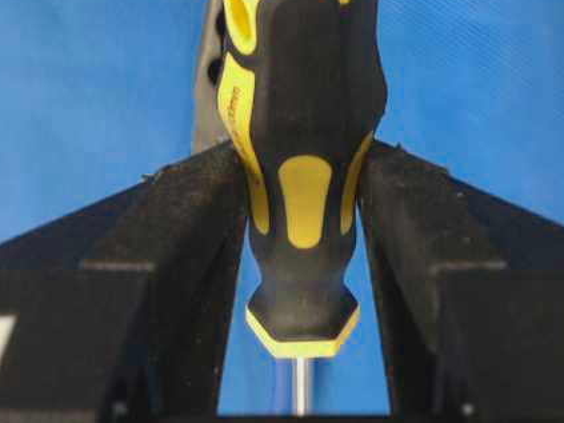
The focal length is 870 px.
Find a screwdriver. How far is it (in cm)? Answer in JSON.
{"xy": [302, 88], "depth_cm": 11.8}
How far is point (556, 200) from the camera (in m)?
0.255
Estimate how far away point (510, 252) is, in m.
0.096
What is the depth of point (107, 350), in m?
0.078
